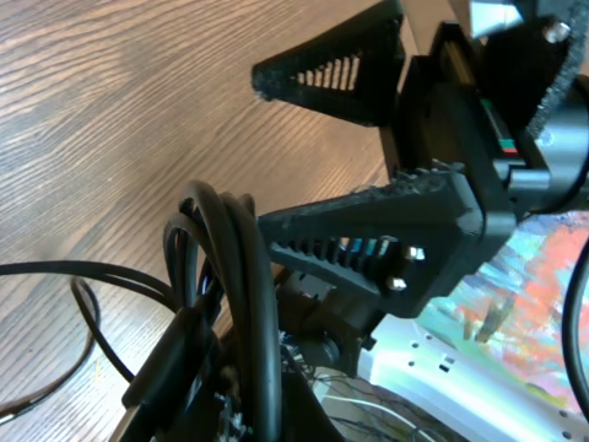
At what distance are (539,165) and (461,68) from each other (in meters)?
0.062

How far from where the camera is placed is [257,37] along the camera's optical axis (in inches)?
19.87

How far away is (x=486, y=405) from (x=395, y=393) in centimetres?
7.2

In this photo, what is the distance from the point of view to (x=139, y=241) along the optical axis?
40.3 centimetres

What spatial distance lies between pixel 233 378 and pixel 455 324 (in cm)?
130.7

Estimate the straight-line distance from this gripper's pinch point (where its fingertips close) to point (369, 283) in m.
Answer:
0.079

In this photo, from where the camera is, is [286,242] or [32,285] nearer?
[286,242]

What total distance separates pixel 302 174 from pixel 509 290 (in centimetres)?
74.1

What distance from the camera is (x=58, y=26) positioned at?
13.57 inches

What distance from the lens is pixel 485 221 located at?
0.398 feet

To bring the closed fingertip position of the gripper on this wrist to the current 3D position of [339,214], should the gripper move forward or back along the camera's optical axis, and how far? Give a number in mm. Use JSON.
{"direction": "forward", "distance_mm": 40}

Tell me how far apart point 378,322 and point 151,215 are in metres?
0.255

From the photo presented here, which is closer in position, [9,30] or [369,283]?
[369,283]

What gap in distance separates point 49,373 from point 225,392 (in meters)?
0.365

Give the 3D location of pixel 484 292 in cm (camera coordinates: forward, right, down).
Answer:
(109.6, 50.1, 19.1)

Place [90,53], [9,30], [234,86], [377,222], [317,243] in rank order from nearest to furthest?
[377,222]
[317,243]
[9,30]
[90,53]
[234,86]

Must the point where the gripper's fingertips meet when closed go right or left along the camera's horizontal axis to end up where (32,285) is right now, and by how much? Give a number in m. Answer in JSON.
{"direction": "left", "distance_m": 0.225}

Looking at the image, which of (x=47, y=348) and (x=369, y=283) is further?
(x=47, y=348)

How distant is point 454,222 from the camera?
4.78 inches

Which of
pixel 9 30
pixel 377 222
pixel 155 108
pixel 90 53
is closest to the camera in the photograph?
pixel 377 222

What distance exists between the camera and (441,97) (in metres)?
0.156

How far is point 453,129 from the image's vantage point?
146mm

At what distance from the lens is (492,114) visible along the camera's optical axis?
15.0 centimetres

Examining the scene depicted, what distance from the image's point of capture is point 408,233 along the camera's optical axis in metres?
0.132

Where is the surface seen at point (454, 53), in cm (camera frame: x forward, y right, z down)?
(18.3, 7.1, -7.5)

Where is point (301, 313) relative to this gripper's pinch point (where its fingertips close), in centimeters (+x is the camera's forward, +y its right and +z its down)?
(33.6, 1.5, 6.6)

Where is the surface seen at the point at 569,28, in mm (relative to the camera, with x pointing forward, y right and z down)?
(126, 82, -58)
